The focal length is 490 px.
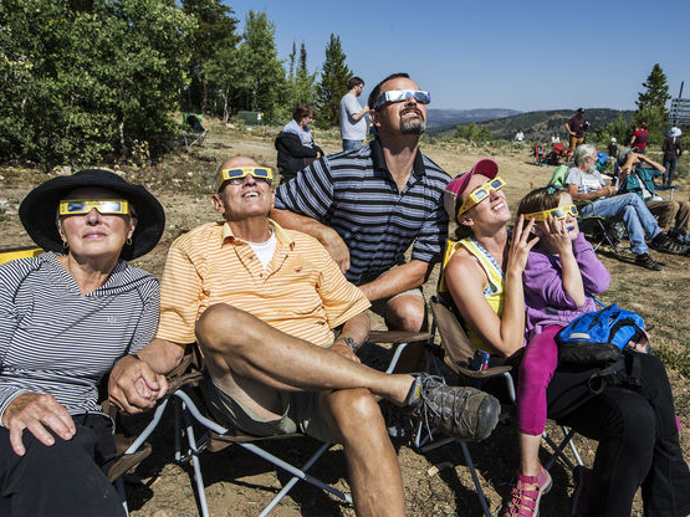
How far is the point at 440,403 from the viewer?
6.67ft

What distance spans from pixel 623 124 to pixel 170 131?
3006 cm

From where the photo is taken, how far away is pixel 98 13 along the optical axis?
9.61m

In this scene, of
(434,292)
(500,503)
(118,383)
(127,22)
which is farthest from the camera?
(127,22)

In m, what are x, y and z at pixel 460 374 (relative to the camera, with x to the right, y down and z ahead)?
(0.63, 0.63, 2.63)

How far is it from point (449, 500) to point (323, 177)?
2089 mm

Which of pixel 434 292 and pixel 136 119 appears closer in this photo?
pixel 434 292

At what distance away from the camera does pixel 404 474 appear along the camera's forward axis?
110 inches

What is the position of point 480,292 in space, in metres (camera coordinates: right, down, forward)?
(0.73, 0.18, 2.61)

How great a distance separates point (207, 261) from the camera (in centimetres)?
252

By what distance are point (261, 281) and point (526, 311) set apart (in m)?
1.51

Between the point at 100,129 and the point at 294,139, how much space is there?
15.7 feet

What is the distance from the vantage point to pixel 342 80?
205ft

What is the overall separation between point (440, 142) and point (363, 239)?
69.7ft

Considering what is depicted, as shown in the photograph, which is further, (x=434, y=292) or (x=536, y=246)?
(x=434, y=292)

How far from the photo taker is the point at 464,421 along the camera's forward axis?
1.97 meters

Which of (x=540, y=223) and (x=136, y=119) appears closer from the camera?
(x=540, y=223)

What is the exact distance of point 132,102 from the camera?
31.9ft

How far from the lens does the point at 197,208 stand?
8131 mm

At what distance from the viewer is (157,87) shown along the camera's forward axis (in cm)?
1018

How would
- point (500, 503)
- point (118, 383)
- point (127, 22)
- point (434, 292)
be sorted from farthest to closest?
point (127, 22), point (434, 292), point (500, 503), point (118, 383)

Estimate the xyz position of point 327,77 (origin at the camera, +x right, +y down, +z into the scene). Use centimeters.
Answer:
(-215, -2283, 6218)

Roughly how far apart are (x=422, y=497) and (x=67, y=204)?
2.28m
